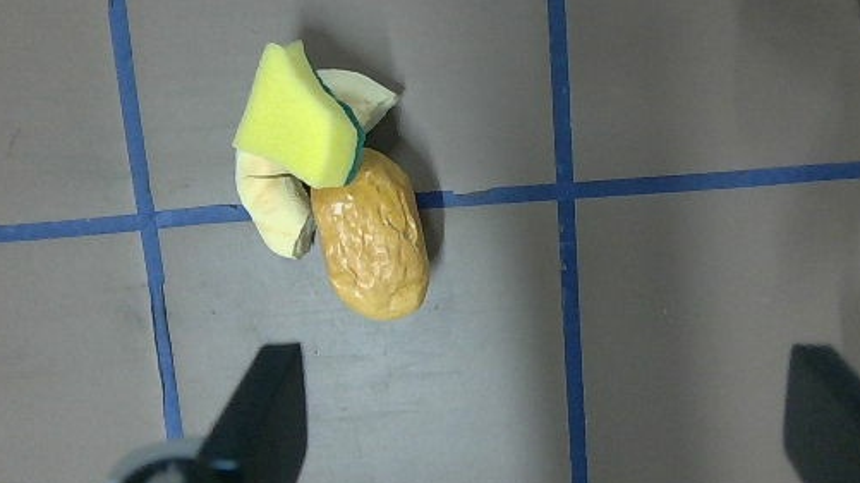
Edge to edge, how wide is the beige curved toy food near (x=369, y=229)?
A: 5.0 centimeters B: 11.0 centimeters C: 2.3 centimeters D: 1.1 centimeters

A

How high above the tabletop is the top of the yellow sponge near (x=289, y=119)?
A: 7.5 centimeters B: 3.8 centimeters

A

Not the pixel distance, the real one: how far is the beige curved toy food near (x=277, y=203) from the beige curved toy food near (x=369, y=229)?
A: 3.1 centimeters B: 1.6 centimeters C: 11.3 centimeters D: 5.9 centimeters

D

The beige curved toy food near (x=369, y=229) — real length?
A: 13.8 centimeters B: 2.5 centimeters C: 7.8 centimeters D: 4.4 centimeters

C

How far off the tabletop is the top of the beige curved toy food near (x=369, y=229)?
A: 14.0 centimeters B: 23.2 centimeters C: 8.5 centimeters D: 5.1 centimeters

D

